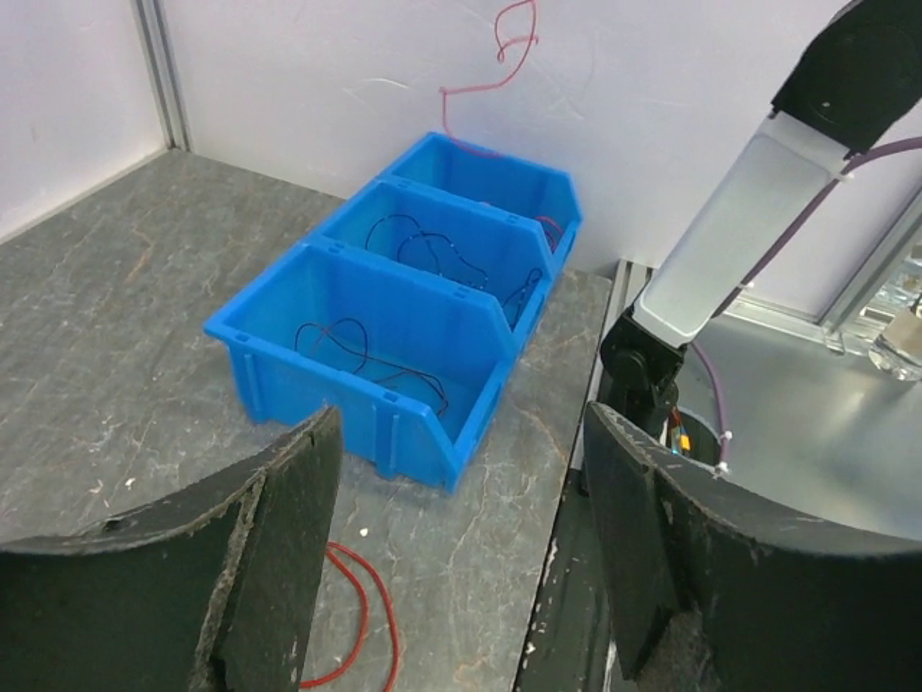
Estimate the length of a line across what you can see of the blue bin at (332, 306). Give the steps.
True size: about 24.8 cm
Opposite edges: (233, 298), (493, 409)
Size in pixels = sqrt((493 - 233)^2 + (409 - 298)^2) = 283 px
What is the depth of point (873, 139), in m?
0.320
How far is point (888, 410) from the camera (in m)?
0.663
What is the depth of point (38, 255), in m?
0.656
